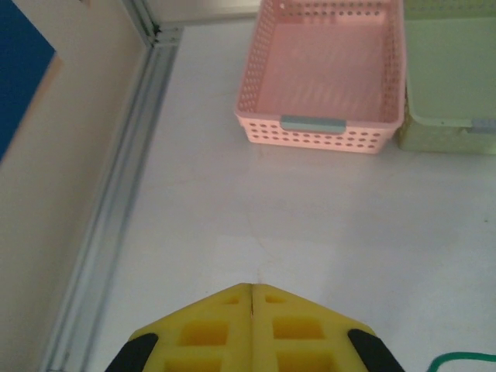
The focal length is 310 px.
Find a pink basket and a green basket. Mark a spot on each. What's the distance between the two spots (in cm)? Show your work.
Pink basket: pixel (322, 87), depth ≈ 49.2 cm
Green basket: pixel (442, 97), depth ≈ 45.3 cm
Gap across the image ≈ 17.3 cm
Depth gap = 49.2 − 45.3 = 3.9 cm
Straight-line distance = √(gap across the image² + depth gap²) = √(17.3² + 3.9²) = 17.7 cm
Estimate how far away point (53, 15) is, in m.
0.424
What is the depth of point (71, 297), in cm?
42.1
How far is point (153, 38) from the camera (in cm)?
64.5
